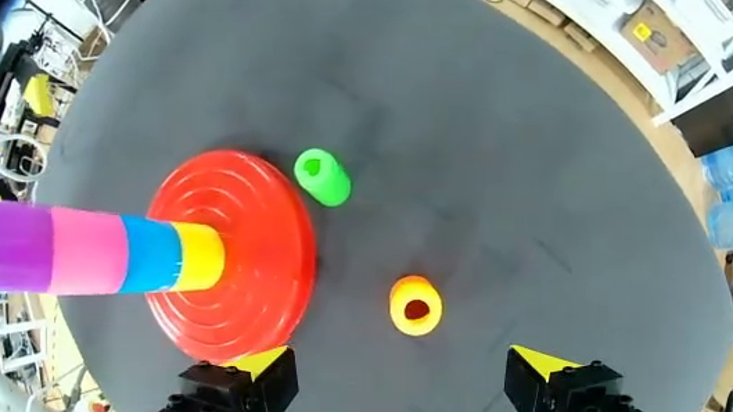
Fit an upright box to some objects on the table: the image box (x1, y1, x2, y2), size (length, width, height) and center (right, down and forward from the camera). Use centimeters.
- orange cylinder: [389, 275, 442, 336], [2.8, 2.6, 5.3], [2.9, 5.7, 17.0] cm
- green cylinder: [294, 148, 351, 207], [2.7, 2.5, 5.1], [-2.6, -1.7, 19.1] cm

